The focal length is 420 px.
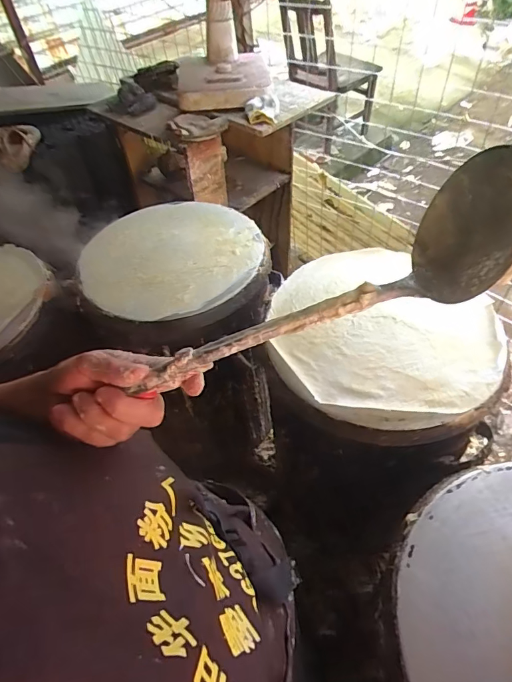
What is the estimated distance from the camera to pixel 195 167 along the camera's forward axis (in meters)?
1.044

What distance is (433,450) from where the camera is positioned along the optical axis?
61.1 cm

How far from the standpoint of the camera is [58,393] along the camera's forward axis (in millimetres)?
335

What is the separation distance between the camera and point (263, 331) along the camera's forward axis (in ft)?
0.949

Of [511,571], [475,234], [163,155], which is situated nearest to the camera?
[475,234]

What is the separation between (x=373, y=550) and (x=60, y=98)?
158.0 centimetres

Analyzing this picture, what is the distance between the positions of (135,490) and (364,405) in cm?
37.3

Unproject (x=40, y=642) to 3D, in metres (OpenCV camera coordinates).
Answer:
(-0.104, 0.145, 0.202)

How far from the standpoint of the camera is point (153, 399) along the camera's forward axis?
1.044ft

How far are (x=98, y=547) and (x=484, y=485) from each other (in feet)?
1.499

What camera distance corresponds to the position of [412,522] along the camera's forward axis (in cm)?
50.6

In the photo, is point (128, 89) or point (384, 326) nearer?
point (384, 326)

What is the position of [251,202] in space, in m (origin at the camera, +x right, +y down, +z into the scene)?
(-0.013, -0.433, 1.311)

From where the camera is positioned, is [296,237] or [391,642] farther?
[296,237]

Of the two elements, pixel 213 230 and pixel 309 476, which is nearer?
pixel 309 476

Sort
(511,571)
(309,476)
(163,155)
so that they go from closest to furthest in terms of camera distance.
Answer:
(511,571), (309,476), (163,155)

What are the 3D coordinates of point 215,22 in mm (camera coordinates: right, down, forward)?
(-104, -809, 1065)

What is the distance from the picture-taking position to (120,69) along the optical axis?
1695mm

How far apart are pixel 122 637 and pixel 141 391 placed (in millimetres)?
150

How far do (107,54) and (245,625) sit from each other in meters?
1.982

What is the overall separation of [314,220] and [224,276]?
3.258 feet

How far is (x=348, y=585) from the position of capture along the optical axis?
0.984 meters

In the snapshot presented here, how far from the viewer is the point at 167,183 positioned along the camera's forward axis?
134.8 cm
